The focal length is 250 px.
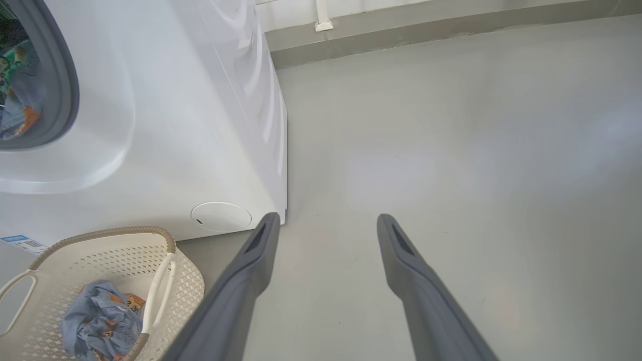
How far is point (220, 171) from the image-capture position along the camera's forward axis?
37.4cm

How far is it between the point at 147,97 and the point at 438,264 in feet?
1.622

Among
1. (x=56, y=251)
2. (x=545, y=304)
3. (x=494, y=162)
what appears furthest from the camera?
(x=494, y=162)

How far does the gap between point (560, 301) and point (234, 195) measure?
54.8 cm

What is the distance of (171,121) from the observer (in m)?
0.299

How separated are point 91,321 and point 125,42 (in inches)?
17.57

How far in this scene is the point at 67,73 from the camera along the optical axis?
10.12 inches

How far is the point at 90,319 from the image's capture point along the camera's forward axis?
1.290ft

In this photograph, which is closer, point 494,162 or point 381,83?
point 494,162

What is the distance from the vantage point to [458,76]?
77.0cm

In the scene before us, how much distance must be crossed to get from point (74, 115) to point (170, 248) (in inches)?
8.46

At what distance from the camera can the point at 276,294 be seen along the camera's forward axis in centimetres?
44.1

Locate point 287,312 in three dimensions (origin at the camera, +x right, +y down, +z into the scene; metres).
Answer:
(-0.057, 0.226, 0.420)

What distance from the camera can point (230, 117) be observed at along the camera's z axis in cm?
30.7

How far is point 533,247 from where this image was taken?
0.418 meters

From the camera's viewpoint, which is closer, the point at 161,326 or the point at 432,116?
the point at 161,326

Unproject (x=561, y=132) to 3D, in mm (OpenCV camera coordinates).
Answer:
(581, -117, 568)

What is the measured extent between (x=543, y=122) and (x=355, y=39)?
651mm

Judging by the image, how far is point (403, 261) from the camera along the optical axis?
75 millimetres

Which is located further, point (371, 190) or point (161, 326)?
point (371, 190)

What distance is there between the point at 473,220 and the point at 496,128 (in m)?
0.290

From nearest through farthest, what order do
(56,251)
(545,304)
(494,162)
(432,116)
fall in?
(545,304)
(56,251)
(494,162)
(432,116)

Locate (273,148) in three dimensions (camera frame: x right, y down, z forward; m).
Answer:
(-0.095, -0.064, 0.504)
